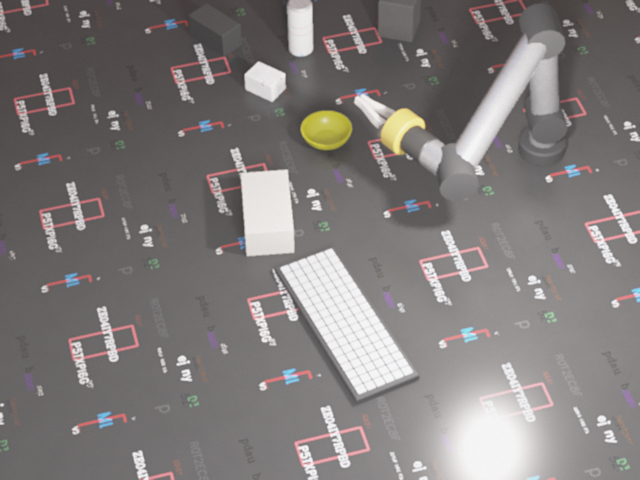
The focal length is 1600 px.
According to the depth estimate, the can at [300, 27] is 11.4 ft from the camera.
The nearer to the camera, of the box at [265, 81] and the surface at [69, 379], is the surface at [69, 379].
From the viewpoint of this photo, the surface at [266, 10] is 12.0 ft away.
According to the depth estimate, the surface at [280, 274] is 10.2 ft from the camera.
